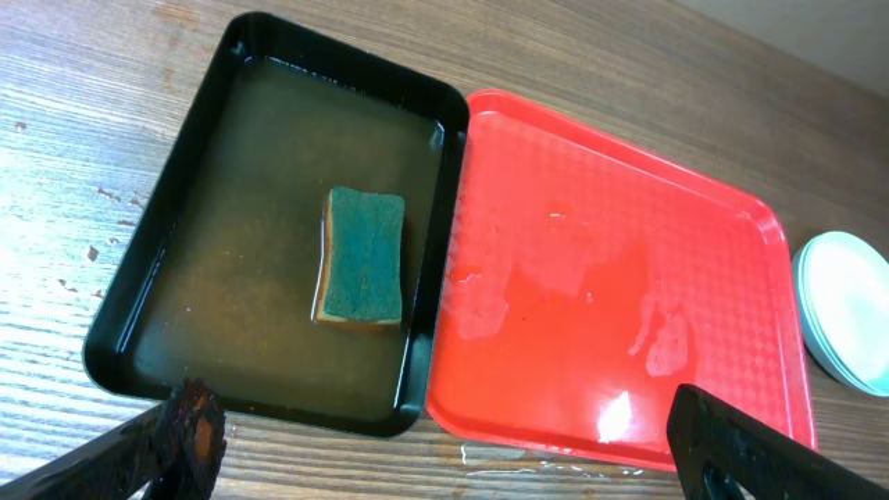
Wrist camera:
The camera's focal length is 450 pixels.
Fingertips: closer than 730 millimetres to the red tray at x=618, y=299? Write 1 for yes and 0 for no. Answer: 1
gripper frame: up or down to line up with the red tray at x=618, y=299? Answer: down
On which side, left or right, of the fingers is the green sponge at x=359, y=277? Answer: left
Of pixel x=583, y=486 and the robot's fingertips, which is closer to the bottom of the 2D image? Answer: pixel x=583, y=486
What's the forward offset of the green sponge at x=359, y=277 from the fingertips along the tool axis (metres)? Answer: 0.191
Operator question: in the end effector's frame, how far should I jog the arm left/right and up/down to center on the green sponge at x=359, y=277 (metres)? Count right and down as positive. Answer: -0.058, 0.075
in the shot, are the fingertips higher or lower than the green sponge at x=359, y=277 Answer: lower
